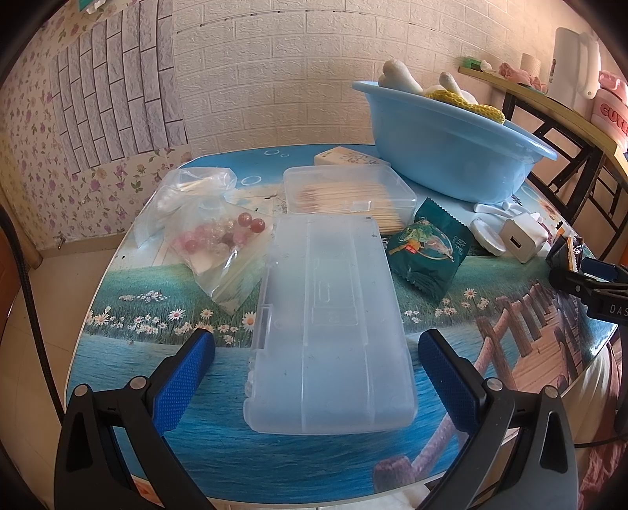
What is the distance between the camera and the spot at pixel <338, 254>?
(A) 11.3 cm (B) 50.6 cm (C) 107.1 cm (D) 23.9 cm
(A)
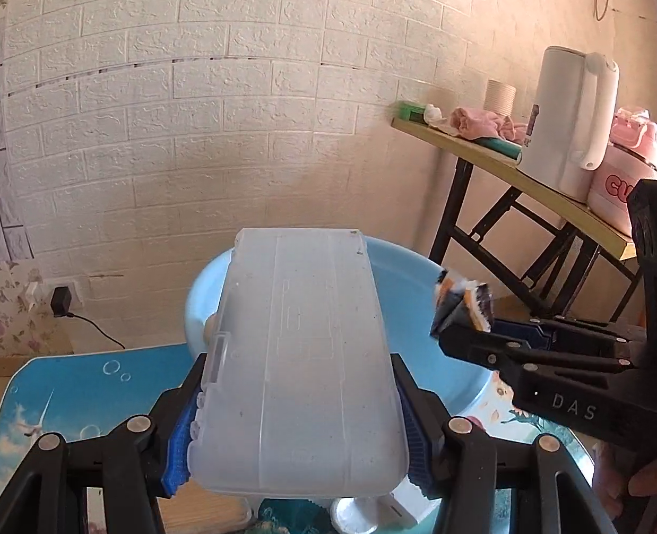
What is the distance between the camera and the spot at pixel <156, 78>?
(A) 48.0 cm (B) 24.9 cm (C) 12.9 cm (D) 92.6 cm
(A)
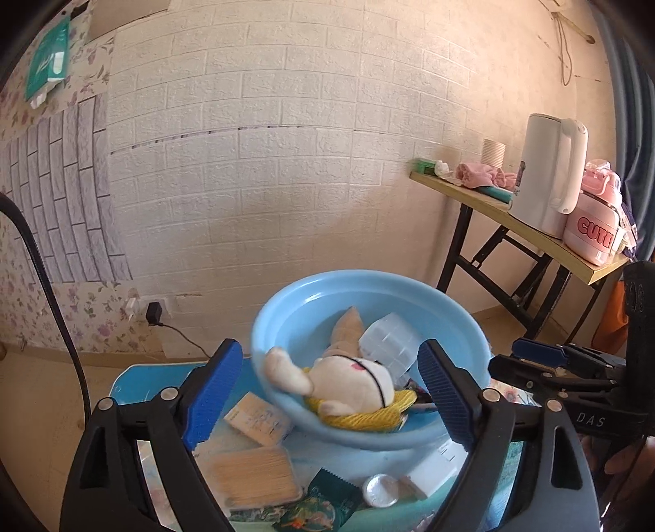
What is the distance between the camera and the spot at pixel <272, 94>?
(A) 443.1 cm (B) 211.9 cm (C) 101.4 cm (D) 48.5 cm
(D)
